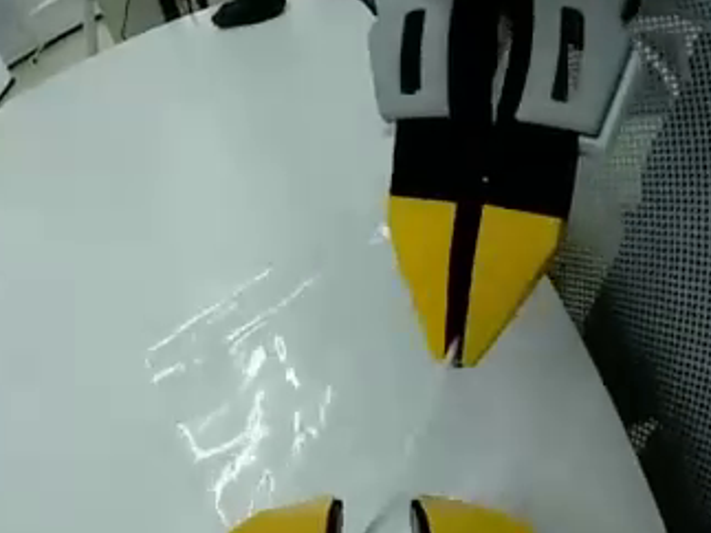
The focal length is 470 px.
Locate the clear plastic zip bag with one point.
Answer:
(247, 379)

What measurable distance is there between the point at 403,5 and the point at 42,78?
4194 mm

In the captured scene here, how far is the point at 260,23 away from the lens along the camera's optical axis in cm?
52.5

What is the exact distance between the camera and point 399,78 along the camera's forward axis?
0.419 ft

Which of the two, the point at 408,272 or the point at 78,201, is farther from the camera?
the point at 78,201

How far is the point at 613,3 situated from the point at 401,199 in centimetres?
8.1

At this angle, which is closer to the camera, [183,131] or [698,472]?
[698,472]

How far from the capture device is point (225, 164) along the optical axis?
345mm

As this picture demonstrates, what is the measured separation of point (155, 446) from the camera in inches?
8.39

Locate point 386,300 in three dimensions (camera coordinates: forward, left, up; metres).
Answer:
(0.245, -0.016, -0.018)

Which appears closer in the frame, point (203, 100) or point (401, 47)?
point (401, 47)

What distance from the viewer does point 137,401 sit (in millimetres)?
231

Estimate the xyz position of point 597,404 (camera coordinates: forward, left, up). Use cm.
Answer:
(18.9, -11.2, -6.3)

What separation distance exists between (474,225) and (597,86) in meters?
0.051

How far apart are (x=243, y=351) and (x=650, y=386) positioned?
8.58 inches

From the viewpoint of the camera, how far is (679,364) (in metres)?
0.186

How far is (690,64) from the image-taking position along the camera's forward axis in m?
0.167

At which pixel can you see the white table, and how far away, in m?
(47, 256), 0.325 m

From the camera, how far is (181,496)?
0.639 ft
